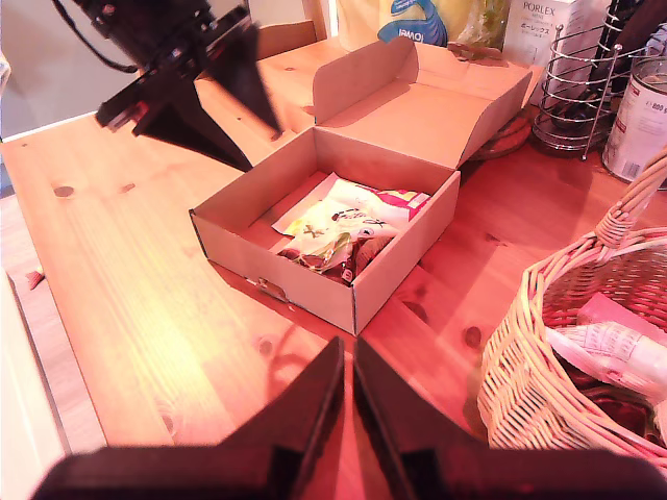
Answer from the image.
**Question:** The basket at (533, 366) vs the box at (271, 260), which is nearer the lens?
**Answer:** the basket

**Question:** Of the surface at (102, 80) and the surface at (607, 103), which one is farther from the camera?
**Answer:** the surface at (102, 80)

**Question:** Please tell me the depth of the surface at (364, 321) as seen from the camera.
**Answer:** 420 mm

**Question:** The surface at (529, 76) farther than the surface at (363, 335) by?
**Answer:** 145 mm

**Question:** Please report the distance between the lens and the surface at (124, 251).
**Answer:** 527 mm

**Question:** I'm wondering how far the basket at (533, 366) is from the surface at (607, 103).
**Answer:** 465 mm

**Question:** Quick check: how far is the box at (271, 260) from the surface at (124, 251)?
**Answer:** 208 mm

